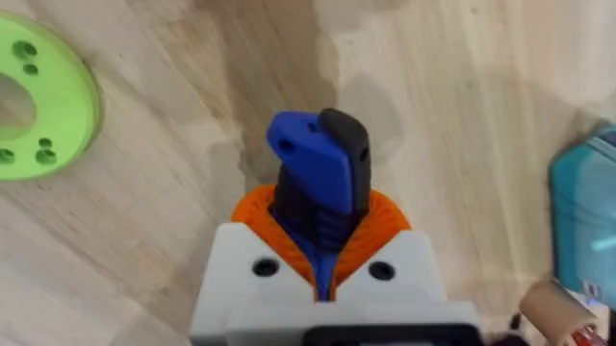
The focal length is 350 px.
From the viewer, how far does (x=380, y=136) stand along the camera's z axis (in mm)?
269

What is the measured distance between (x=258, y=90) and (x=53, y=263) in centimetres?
18.9

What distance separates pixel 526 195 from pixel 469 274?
108 millimetres

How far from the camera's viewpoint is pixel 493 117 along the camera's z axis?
290mm

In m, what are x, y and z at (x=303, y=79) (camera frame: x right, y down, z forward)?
(-0.006, -0.058, 0.230)

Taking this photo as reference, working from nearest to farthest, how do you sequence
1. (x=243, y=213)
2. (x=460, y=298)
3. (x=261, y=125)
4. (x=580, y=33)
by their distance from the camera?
(x=243, y=213)
(x=261, y=125)
(x=580, y=33)
(x=460, y=298)

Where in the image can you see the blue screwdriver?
(313,167)

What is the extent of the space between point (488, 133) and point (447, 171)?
1.82 inches

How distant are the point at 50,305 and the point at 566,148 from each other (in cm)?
45.9

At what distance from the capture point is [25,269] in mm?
243

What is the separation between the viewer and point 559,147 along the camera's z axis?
0.330 m

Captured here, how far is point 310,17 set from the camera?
213 mm

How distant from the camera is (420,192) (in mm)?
310

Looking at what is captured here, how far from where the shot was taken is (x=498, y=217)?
357 mm

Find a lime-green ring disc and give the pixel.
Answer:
(38, 96)

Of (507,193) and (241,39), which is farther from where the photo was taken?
(507,193)

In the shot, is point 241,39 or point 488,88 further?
point 488,88

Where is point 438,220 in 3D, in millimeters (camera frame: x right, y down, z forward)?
(120, 50, 335)

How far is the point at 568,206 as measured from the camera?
0.341 metres
